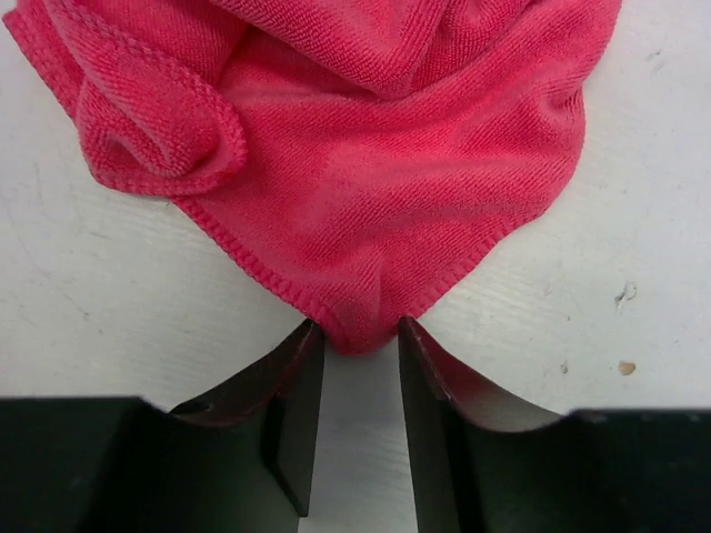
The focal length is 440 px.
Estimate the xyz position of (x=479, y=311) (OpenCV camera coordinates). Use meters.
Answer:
(0.041, 0.014, 0.156)

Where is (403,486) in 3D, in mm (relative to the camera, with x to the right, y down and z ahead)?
(14, 77, 156)

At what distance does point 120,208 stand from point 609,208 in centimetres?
17.2

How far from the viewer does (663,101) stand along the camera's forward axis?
159 millimetres

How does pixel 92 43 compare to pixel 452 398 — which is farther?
pixel 92 43

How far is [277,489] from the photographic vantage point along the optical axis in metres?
0.065

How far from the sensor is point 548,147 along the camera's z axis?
14.4cm

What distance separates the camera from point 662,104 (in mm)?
159

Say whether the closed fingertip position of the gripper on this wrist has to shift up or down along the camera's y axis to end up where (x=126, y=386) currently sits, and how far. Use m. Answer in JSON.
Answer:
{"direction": "down", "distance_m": 0.021}

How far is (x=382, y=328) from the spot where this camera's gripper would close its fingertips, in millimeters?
8

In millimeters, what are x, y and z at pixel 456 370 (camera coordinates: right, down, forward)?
(21, 22, 98)

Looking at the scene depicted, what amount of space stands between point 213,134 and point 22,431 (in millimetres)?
114

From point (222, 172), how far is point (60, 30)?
5.4cm

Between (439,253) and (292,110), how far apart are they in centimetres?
6.7

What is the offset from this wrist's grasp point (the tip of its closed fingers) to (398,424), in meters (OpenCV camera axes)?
(0.013, 0.036, 0.006)

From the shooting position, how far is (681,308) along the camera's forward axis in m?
0.162

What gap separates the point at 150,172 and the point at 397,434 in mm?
120

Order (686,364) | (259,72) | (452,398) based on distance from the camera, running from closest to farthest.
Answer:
(452,398) → (259,72) → (686,364)

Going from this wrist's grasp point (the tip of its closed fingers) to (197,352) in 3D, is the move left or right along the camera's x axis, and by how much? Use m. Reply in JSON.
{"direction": "left", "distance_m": 0.056}

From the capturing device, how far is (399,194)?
0.461 feet

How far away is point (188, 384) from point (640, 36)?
8.05 inches

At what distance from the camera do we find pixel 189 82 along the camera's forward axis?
0.125 metres

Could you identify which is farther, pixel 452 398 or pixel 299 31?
pixel 299 31

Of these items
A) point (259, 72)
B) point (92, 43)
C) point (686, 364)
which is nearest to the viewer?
point (92, 43)

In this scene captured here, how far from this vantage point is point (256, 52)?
0.138 m

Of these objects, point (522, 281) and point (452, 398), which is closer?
point (452, 398)

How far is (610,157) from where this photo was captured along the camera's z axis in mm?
158
